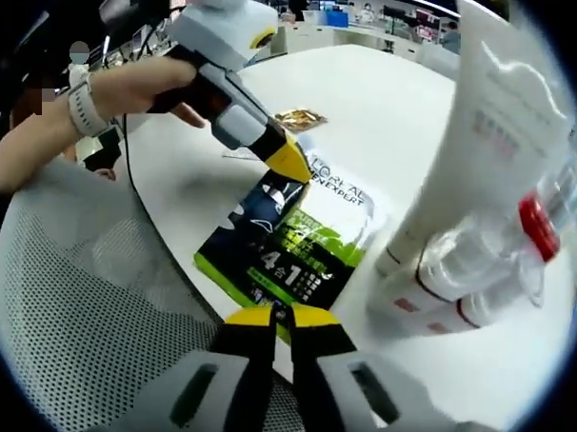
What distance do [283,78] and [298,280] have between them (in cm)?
45.1

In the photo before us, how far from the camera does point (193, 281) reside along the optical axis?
0.160 metres

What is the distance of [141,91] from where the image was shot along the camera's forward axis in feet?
0.324

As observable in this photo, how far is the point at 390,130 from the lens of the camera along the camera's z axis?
0.262 metres

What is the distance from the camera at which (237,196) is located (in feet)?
0.682

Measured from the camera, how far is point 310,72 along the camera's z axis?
414 mm

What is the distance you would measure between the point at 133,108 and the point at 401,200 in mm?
273

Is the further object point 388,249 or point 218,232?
point 218,232

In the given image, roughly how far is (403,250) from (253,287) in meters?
0.113

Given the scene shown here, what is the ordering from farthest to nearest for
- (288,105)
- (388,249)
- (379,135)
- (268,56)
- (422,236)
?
(268,56)
(288,105)
(379,135)
(388,249)
(422,236)

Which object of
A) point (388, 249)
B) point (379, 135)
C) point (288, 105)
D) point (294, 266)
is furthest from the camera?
point (288, 105)

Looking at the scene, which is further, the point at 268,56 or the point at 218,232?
the point at 268,56

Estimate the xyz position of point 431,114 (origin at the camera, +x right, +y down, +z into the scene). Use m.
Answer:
(0.303, -0.213, 0.302)

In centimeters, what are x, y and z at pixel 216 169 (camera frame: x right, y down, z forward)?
(-8.9, -5.8, 23.4)

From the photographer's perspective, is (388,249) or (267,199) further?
(267,199)

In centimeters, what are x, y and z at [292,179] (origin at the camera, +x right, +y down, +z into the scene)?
(0.4, -3.3, 18.1)

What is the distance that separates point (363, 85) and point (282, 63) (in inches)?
11.01

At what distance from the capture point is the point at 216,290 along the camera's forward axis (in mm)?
155

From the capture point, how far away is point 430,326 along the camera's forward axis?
85 mm

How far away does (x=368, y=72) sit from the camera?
0.426 m

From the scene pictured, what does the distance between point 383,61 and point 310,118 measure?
0.612 m

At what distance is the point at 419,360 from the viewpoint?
0.107 metres

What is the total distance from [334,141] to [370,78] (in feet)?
1.096
